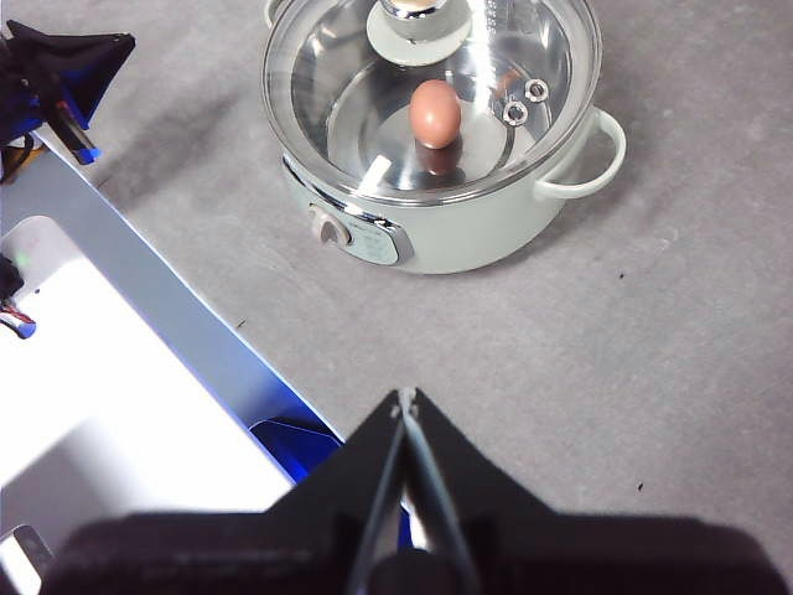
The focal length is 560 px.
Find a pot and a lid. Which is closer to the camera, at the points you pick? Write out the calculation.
Pot: pixel (471, 228), depth: about 39.1 cm
Lid: pixel (545, 74), depth: about 43.1 cm
Compare the depths: 39.1 < 43.1
Closer: pot
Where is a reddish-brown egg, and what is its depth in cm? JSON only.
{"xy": [434, 112], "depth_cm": 43.7}
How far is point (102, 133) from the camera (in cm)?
58.7
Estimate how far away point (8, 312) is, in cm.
50.4
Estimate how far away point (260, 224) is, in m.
0.527
